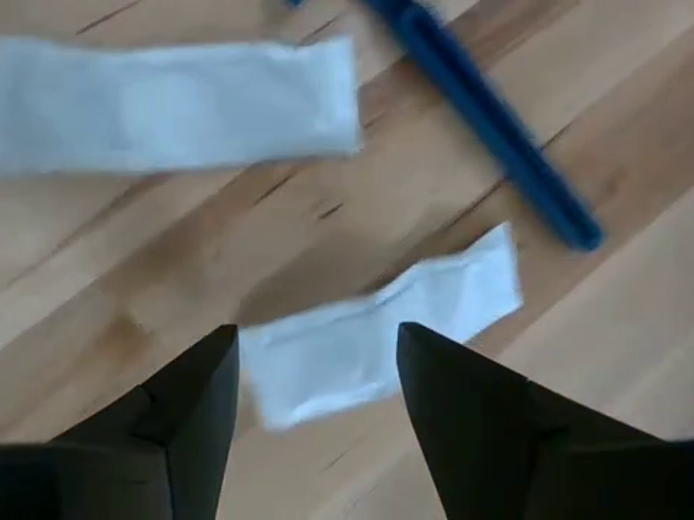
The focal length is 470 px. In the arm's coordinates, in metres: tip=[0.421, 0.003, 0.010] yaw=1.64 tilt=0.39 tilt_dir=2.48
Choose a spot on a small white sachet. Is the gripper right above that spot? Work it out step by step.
Small white sachet: pixel (380, 343)
Spot straight below the gripper: (311, 329)
Gap right in the picture ~ 0.019 m
Gap up in the picture ~ -0.004 m
Picture right, in the arm's axes = (cos(yaw), sin(yaw)) = (cos(1.64), sin(1.64)) = (-0.069, 0.998)
Picture up, in the arm's axes = (-sin(yaw), cos(yaw)) = (-0.998, -0.069)
Move = gap right * picture right + gap up * picture up = 0.019 * (-0.069, 0.998) + (-0.004) * (-0.998, -0.069) = (0.003, 0.019) m
Target = tip + move = (0.421, 0.003) + (0.003, 0.019) = (0.424, 0.022) m
Distance to move = sqrt(0.003**2 + 0.019**2) = 0.019 m
Lined up (within 0.02 m)? 0.019 < 0.02, so yes
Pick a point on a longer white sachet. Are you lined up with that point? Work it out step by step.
Longer white sachet: pixel (162, 106)
Spot straight below the gripper: (311, 329)
Gap right in the picture ~ -0.036 m
Gap up in the picture ~ 0.054 m
Picture right, in the arm's axes = (cos(yaw), sin(yaw)) = (cos(1.64), sin(1.64)) = (-0.069, 0.998)
Picture up, in the arm's axes = (-sin(yaw), cos(yaw)) = (-0.998, -0.069)
Move = gap right * picture right + gap up * picture up = -0.036 * (-0.069, 0.998) + 0.054 * (-0.998, -0.069) = (-0.051, -0.040) m
Target = tip + move = (0.421, 0.003) + (-0.051, -0.040) = (0.370, -0.037) m
Distance to move = sqrt((-0.051)**2 + (-0.040)**2) = 0.065 m
Lined up (within 0.02 m)? 0.065 >= 0.02, so no
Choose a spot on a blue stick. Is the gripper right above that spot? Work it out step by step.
Blue stick: pixel (483, 117)
Spot straight below the gripper: (311, 329)
Gap right in the picture ~ 0.044 m
Gap up in the picture ~ 0.054 m
Picture right, in the arm's axes = (cos(yaw), sin(yaw)) = (cos(1.64), sin(1.64)) = (-0.069, 0.998)
Picture up, in the arm's axes = (-sin(yaw), cos(yaw)) = (-0.998, -0.069)
Move = gap right * picture right + gap up * picture up = 0.044 * (-0.069, 0.998) + 0.054 * (-0.998, -0.069) = (-0.057, 0.040) m
Target = tip + move = (0.421, 0.003) + (-0.057, 0.040) = (0.364, 0.043) m
Distance to move = sqrt((-0.057)**2 + 0.040**2) = 0.070 m
Lined up (within 0.02 m)? 0.070 >= 0.02, so no
